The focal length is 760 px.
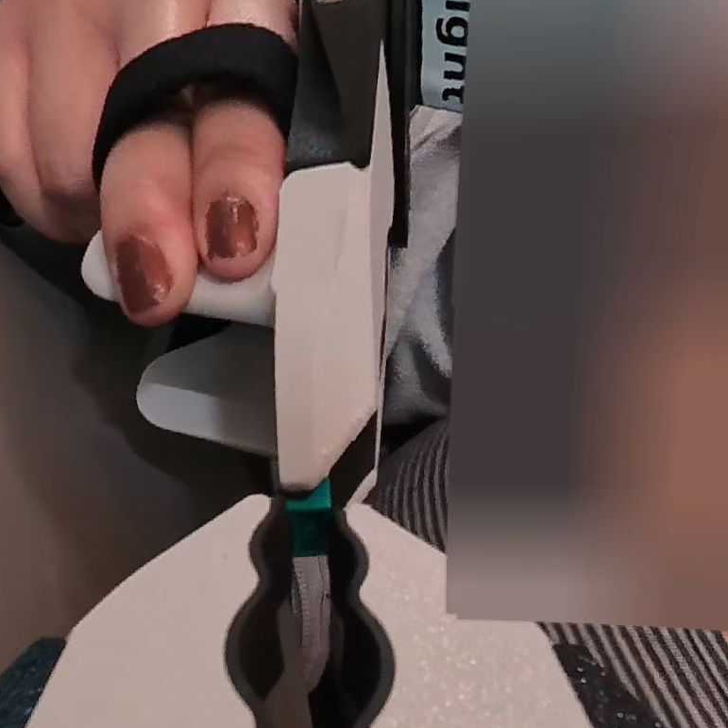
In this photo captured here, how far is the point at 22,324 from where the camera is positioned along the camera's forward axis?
20.3 cm

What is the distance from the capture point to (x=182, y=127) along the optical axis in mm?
165

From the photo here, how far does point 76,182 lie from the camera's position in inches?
7.31

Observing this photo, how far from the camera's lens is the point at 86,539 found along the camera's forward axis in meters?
0.17

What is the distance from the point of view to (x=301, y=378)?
0.13 meters

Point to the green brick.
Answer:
(307, 521)

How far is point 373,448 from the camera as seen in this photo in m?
0.15

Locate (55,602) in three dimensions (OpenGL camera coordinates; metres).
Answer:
(-0.066, -0.051, -0.150)

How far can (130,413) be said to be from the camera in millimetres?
222

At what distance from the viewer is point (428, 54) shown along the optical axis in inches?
9.40

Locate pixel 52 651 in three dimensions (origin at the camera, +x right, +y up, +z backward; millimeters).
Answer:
(-38, -35, -84)
